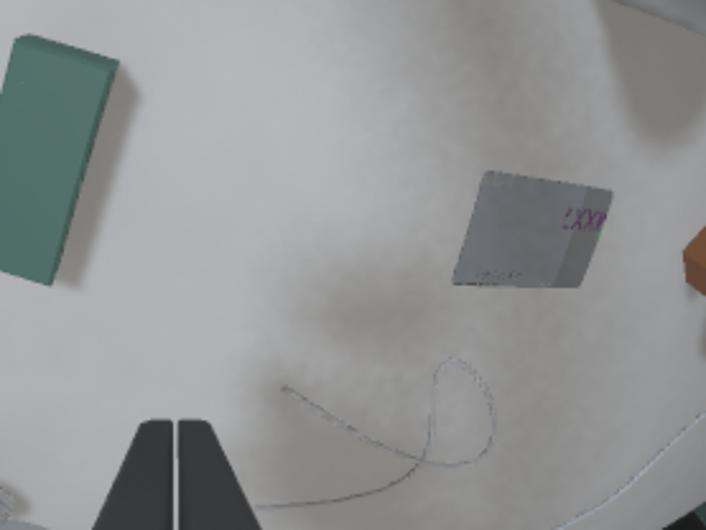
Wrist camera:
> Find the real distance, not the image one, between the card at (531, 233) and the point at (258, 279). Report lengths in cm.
About 12.9 cm, straight-line.
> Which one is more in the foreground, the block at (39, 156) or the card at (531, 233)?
That's the block.
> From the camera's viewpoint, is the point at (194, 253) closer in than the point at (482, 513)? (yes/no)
yes
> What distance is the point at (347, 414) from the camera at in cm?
About 27.1 cm from the camera.
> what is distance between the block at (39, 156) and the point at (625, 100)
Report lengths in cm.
I get 25.5 cm.
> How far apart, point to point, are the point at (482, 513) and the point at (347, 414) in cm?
Around 17.8 cm, point to point.
